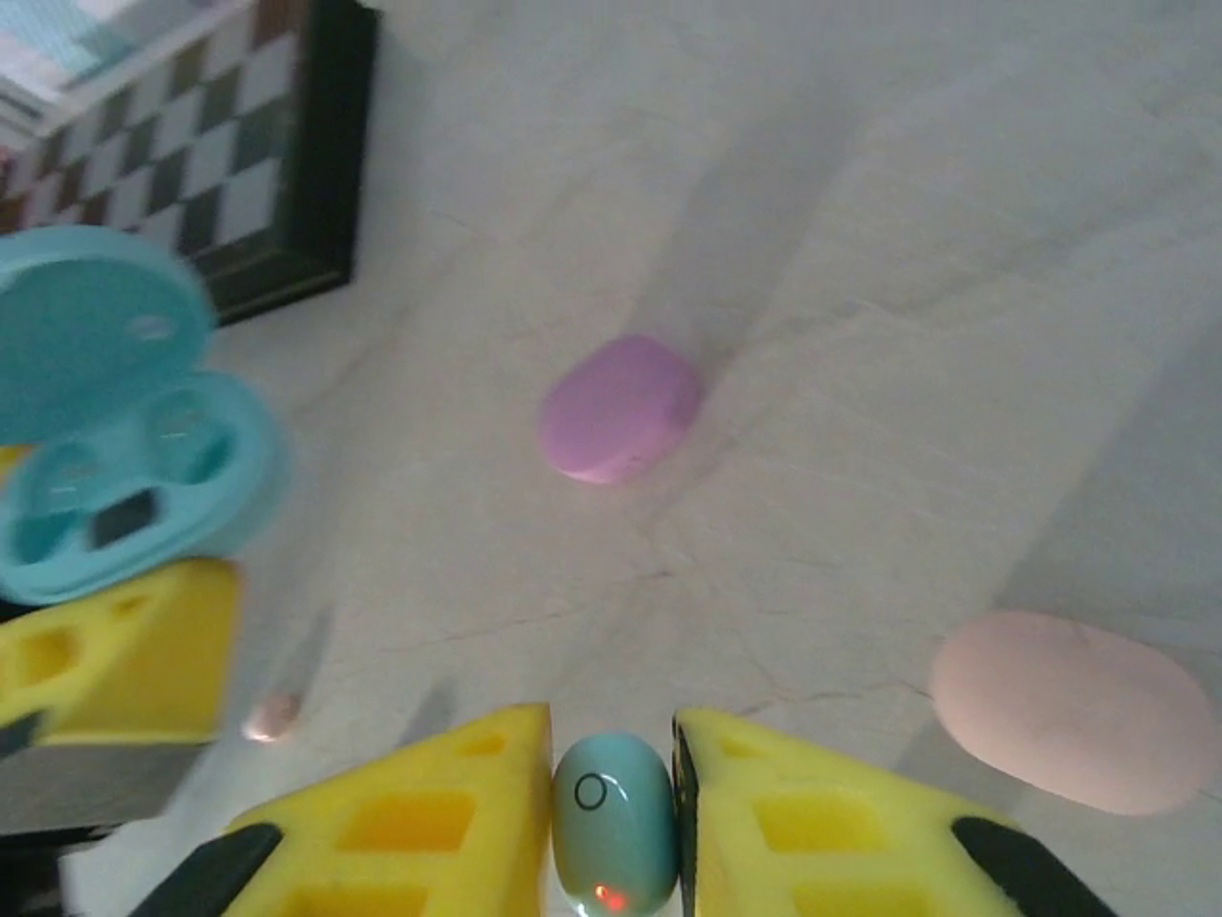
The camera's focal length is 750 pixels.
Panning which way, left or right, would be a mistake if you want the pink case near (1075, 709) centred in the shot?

left

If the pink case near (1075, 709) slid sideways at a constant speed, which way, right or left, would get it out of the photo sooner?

right

